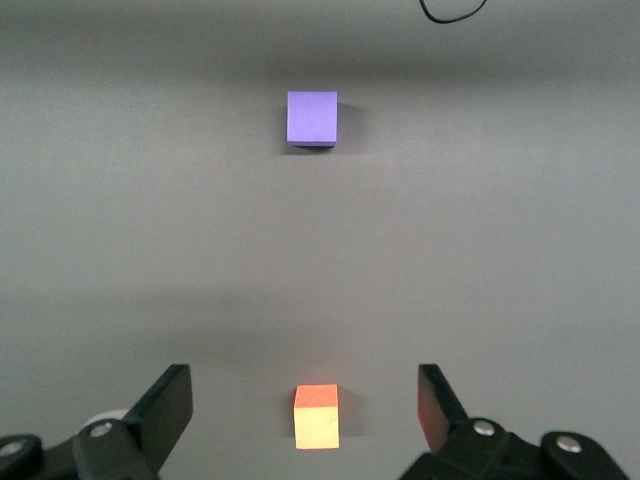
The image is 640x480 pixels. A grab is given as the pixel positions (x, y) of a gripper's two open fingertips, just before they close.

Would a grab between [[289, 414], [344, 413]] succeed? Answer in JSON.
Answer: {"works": true}

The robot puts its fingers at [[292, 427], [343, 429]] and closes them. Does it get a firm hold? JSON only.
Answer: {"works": true}

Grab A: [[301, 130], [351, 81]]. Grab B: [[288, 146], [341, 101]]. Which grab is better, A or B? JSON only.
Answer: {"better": "B", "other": "finger_hits_object"}

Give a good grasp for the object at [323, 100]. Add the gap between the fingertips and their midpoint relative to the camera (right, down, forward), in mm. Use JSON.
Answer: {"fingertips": [[282, 122], [343, 122]], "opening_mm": 78, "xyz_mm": [-12, -154, 500]}

